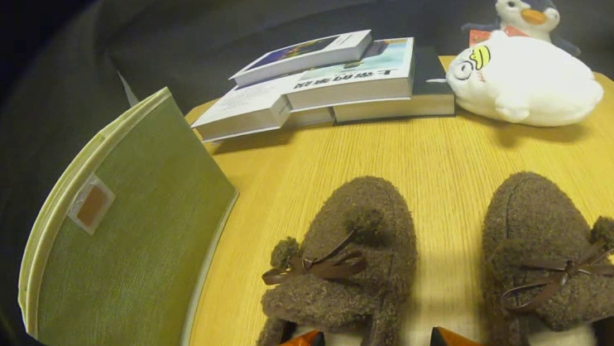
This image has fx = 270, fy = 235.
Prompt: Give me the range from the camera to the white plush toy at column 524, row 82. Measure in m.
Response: Somewhere near 0.21 metres.

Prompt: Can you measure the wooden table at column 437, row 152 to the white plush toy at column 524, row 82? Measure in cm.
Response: Close to 14 centimetres.

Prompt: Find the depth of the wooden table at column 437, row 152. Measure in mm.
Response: That's 263 millimetres.

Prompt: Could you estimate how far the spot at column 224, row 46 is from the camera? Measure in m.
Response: Approximately 0.71 metres.

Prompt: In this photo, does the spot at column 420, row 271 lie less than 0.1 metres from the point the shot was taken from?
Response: No

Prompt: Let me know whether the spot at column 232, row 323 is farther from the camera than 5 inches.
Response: Yes

